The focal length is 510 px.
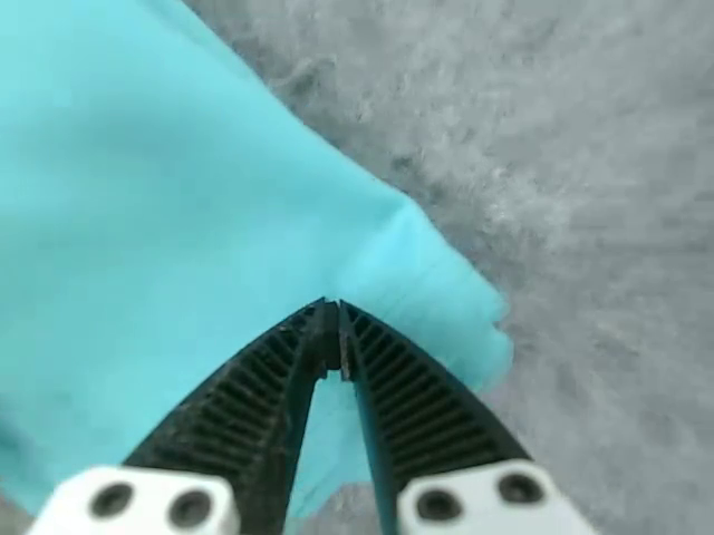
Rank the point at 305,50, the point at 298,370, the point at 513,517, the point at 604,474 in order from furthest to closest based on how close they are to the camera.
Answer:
the point at 604,474 > the point at 305,50 > the point at 298,370 > the point at 513,517

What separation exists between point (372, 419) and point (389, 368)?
0.013m

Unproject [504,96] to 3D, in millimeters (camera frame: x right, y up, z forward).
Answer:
(40, 42, 132)

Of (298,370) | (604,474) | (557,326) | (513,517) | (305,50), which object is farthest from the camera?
(604,474)

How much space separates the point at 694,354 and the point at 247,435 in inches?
5.66

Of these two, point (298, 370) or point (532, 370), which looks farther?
point (532, 370)

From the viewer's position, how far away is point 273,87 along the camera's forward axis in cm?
13.2

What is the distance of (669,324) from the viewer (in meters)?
0.155

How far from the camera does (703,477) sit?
0.177 meters

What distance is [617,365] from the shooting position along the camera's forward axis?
160 millimetres

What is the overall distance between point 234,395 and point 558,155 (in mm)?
103

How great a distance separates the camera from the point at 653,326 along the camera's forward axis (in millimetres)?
155

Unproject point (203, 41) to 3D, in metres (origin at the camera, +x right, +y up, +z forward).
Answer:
(-0.036, 0.053, 0.123)

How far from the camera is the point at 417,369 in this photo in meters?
0.104

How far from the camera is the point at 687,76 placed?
130 millimetres

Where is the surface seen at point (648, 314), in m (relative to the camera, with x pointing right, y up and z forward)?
(0.090, -0.017, 0.154)

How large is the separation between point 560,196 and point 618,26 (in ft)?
0.144

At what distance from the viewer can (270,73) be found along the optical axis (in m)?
0.130

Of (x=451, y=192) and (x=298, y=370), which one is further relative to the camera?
(x=451, y=192)

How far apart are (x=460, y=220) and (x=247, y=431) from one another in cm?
8.4

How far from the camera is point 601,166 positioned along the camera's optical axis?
0.451ft

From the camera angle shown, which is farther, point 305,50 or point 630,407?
point 630,407

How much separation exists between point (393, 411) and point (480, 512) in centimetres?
2.6
